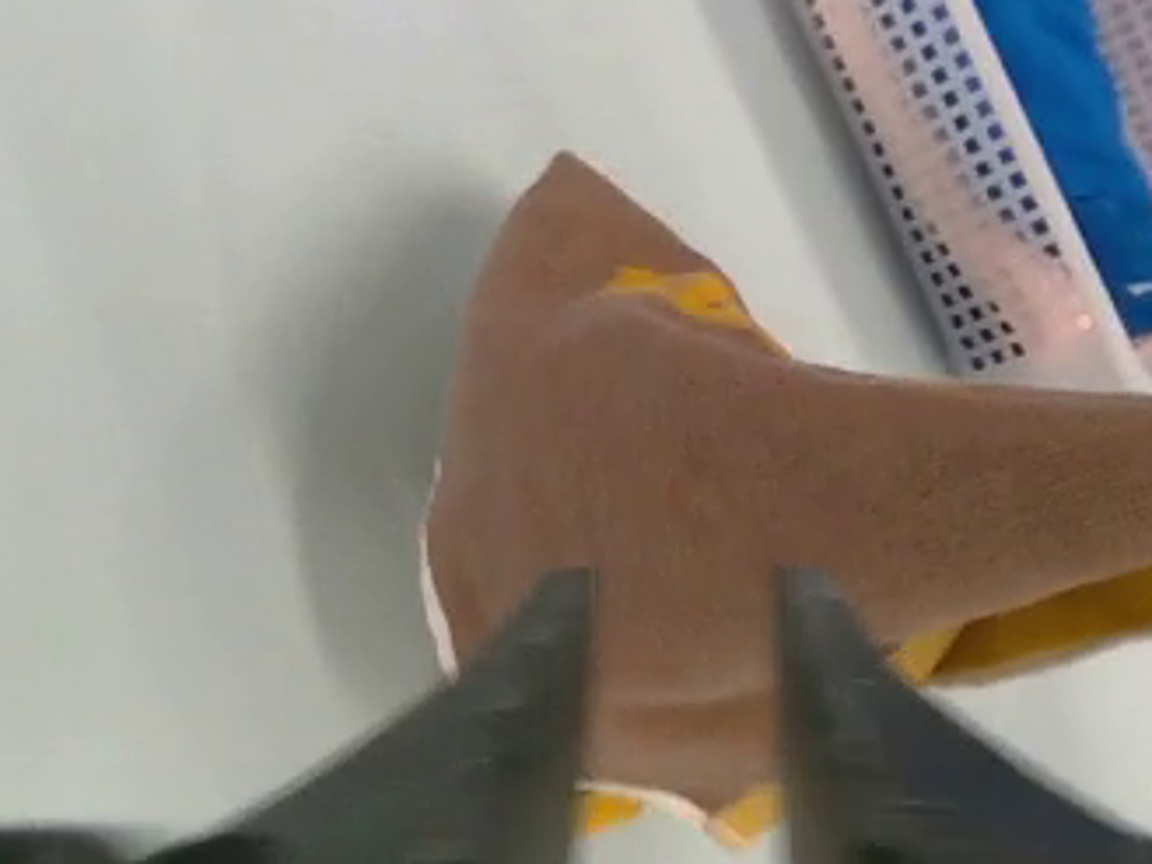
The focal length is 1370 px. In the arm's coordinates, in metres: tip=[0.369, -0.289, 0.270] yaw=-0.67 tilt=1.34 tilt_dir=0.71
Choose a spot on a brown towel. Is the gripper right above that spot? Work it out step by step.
Brown towel: pixel (891, 480)
Where the gripper would land: (54, 818)
Error right in the picture ≈ 0.086 m
Error up in the picture ≈ 0.046 m
Picture right, in the arm's axes = (cos(yaw), sin(yaw)) = (cos(-0.67), sin(-0.67)) = (0.784, -0.621)
Picture up, in the arm's axes = (-sin(yaw), cos(yaw)) = (0.621, 0.784)
Move = error right * picture right + error up * picture up = 0.086 * (0.784, -0.621) + 0.046 * (0.621, 0.784) = (0.096, -0.017) m
Goal = tip + move = (0.369, -0.289) + (0.096, -0.017) = (0.465, -0.306) m
Distance to move = sqrt(0.096^2 + (-0.017)^2) = 0.097 m
Lined up (within 0.02 m)? 0.097 >= 0.02, so no
